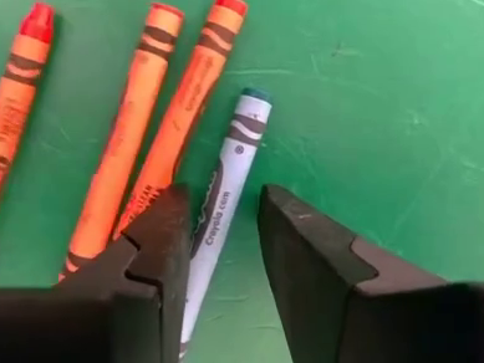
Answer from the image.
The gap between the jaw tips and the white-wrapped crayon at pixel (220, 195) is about 9 mm.
